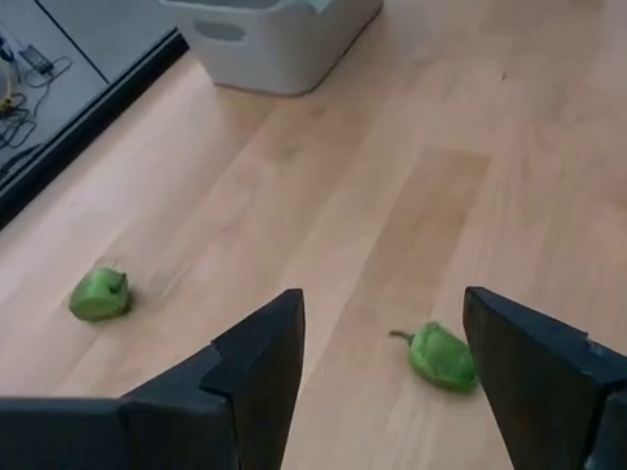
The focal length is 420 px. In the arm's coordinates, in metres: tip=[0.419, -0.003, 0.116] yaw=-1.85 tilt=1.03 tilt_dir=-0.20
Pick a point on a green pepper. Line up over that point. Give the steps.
Green pepper: at (440, 358)
Spot straight below the gripper: (399, 435)
Error right in the image ≈ 0.023 m
Error up in the image ≈ 0.027 m
Image right, in the arm's axes = (cos(yaw), sin(yaw)) = (cos(-1.85), sin(-1.85)) = (-0.276, -0.961)
Image up, in the arm's axes = (-sin(yaw), cos(yaw)) = (0.961, -0.276)
Move = error right × image right + error up × image up = 0.023 × (-0.276, -0.961) + 0.027 × (0.961, -0.276) = (0.020, -0.030) m
New position = tip + move = (0.419, -0.003) + (0.020, -0.030) = (0.439, -0.033) m
Distance to move = √(0.020² + (-0.030)²) = 0.036 m
Lined up before the move (within 0.02 m)? 0.036 ≥ 0.02, so no
